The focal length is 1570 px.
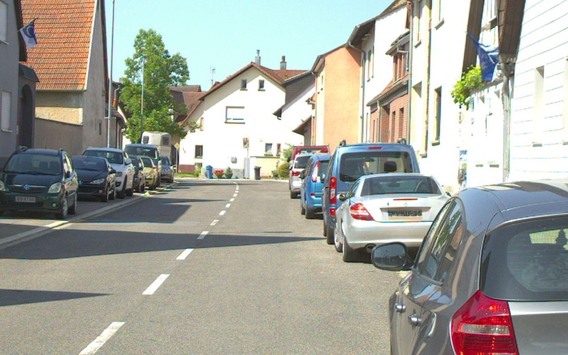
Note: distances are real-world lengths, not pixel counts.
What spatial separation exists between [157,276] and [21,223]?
12.9 m

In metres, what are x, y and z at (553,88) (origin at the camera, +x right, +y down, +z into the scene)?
(4.19, -1.38, 24.59)

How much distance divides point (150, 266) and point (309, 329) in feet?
25.9

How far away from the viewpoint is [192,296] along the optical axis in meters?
17.7

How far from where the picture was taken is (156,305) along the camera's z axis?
16455 millimetres

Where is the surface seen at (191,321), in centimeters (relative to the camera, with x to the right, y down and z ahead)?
(-88, 137, 1501)

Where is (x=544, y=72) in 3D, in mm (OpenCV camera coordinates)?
(4101, -1639, 24919)

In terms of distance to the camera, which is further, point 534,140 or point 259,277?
point 534,140

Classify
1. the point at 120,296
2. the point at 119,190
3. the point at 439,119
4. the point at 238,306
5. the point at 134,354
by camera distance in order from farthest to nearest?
the point at 119,190, the point at 439,119, the point at 120,296, the point at 238,306, the point at 134,354

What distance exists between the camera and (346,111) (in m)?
77.3

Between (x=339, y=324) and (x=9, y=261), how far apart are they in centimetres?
928

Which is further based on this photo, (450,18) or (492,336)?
(450,18)

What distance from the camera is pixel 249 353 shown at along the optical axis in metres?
12.4

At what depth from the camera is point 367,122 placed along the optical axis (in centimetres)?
7721

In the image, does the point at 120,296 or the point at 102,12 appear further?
the point at 102,12

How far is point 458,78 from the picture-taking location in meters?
37.6

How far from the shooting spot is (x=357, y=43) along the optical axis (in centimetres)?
7707

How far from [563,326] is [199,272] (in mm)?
15483

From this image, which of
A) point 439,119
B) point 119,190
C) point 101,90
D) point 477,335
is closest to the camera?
point 477,335

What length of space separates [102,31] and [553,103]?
54.7 m

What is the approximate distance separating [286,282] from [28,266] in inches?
172

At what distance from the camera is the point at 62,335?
13.4 metres

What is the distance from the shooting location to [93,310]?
1577cm
